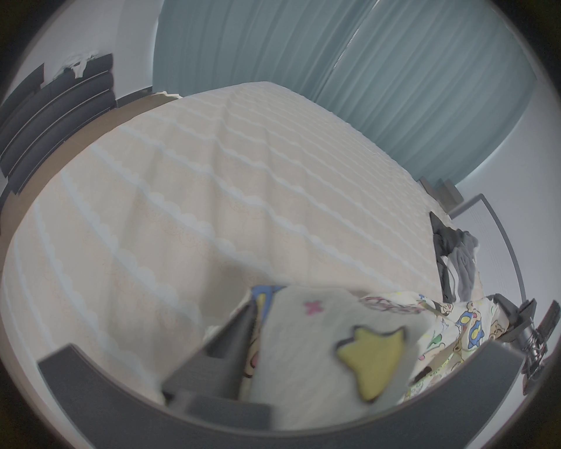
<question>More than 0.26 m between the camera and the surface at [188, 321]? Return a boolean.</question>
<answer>False</answer>
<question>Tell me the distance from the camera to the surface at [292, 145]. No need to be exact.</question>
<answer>~0.35 m</answer>
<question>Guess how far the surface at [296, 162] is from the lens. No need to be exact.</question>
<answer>~0.31 m</answer>
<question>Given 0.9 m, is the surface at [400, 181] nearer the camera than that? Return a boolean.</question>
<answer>True</answer>
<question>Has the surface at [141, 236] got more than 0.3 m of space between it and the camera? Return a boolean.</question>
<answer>False</answer>
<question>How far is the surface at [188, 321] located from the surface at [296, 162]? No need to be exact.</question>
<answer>~0.32 m</answer>
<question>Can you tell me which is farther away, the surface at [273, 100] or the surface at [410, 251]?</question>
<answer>The surface at [273, 100]</answer>
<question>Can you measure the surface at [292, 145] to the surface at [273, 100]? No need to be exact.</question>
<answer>~0.37 m</answer>
